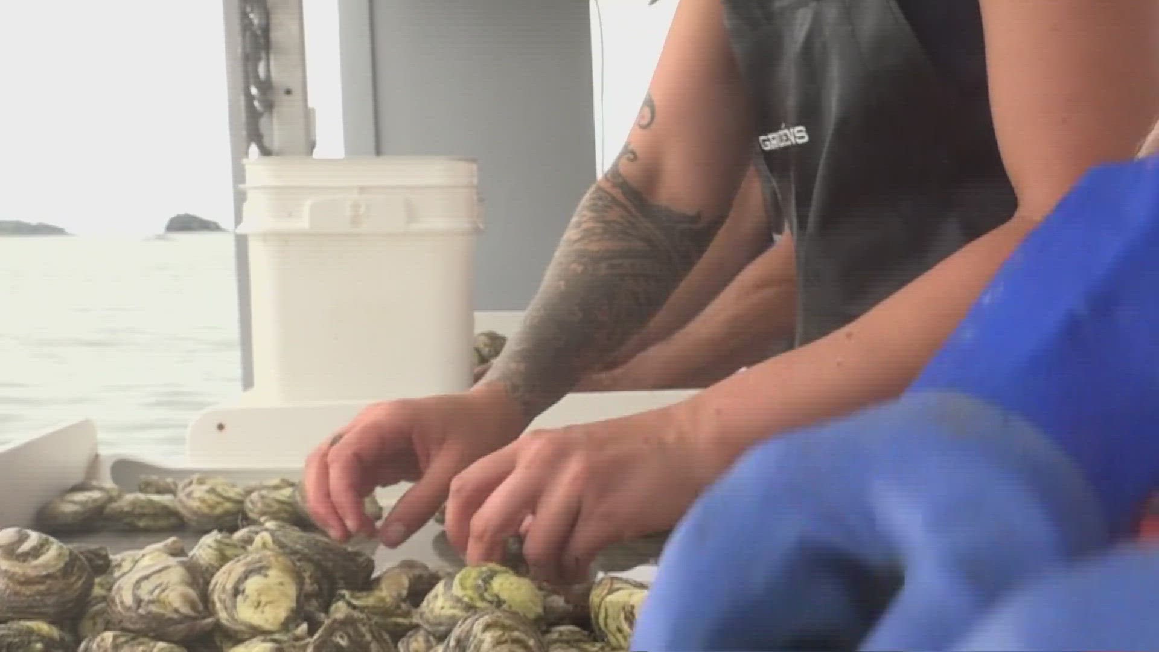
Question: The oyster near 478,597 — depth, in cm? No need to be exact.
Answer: Maybe 147 cm.

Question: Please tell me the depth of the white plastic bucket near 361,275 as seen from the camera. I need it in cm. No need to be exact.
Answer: Roughly 227 cm.

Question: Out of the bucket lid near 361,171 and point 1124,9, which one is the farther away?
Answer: The bucket lid near 361,171 is deeper.

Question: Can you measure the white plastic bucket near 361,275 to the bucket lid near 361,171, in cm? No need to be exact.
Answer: Around 13 cm.

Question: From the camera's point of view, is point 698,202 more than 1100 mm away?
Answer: yes

